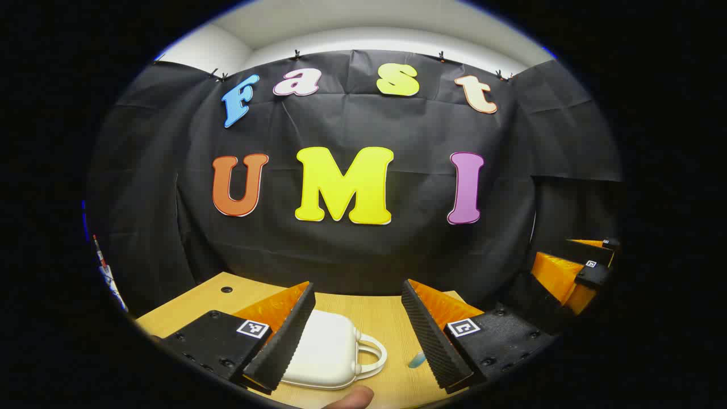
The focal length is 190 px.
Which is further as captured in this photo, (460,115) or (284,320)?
(460,115)

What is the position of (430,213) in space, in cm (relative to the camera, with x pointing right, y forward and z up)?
(22.1, 56.0, -2.5)

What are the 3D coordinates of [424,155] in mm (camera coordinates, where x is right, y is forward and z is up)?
(204, 548, 192)

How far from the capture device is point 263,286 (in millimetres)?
570

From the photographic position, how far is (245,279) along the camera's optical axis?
1.915 feet

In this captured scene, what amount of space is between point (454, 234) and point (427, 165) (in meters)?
0.287

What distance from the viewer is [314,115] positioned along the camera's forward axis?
54.8cm

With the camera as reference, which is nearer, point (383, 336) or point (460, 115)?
point (383, 336)

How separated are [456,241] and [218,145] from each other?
3.493ft

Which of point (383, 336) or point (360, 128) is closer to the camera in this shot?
point (383, 336)

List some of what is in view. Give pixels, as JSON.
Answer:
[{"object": "small white suitcase", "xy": [326, 349]}]

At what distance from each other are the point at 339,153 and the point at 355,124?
0.126m

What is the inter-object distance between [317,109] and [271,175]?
31.7 centimetres

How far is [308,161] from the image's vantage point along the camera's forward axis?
0.559m

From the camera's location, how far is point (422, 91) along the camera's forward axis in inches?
21.06

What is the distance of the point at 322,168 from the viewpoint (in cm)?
55.9

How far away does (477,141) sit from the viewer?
53.6cm

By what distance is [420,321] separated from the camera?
0.085 metres
